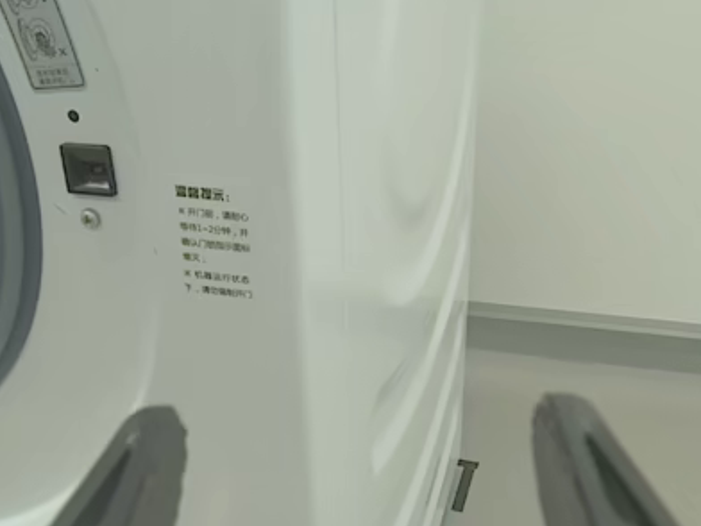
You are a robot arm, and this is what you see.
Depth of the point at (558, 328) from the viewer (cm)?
111.8cm
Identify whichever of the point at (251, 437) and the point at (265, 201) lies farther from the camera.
the point at (251, 437)
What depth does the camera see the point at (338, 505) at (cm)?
42.3cm
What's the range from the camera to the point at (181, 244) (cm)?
35.1cm
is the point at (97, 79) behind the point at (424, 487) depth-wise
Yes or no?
no
